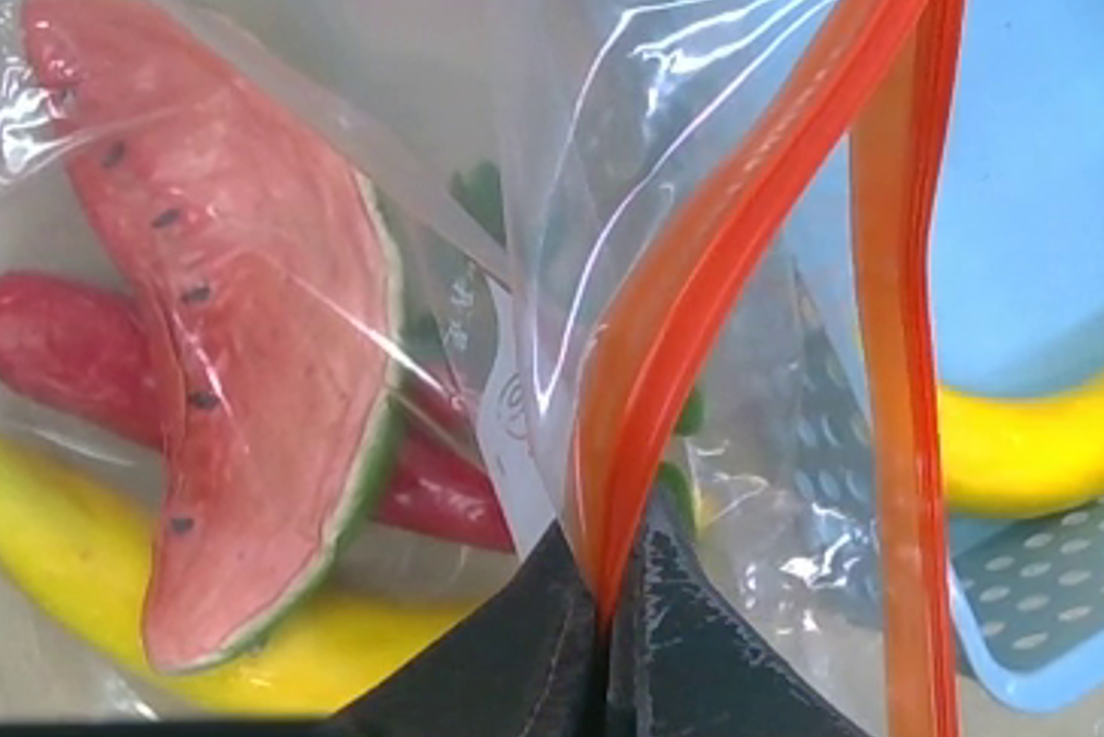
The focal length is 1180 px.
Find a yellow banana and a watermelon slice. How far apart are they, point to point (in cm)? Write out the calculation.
Yellow banana: at (1038, 453), depth ≈ 32.3 cm
Watermelon slice: at (250, 241), depth ≈ 24.2 cm
Gap across the image ≈ 19.4 cm
Depth gap = 32.3 − 24.2 = 8.1 cm
Total distance = √(gap across the image² + depth gap²) = √(19.4² + 8.1²) = 21.0 cm
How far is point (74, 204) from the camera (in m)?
0.272
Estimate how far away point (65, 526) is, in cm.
23.6
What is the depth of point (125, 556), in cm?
23.7
